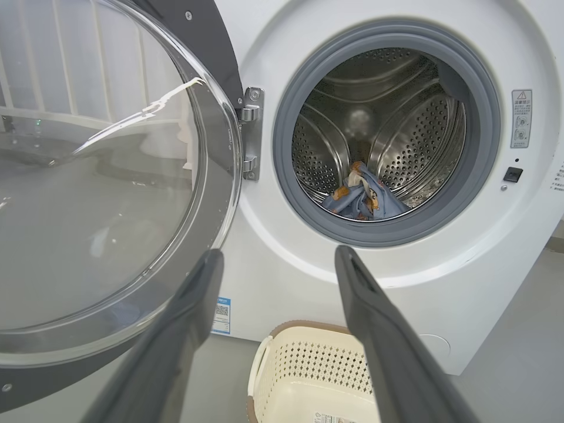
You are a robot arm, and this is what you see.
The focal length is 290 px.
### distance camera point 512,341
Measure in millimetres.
706mm

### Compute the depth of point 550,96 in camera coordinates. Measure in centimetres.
33.8cm

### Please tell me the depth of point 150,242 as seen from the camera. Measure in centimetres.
31.6cm

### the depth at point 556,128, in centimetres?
35.0cm

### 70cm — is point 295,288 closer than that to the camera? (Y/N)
Y

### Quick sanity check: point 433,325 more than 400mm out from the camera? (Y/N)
Y

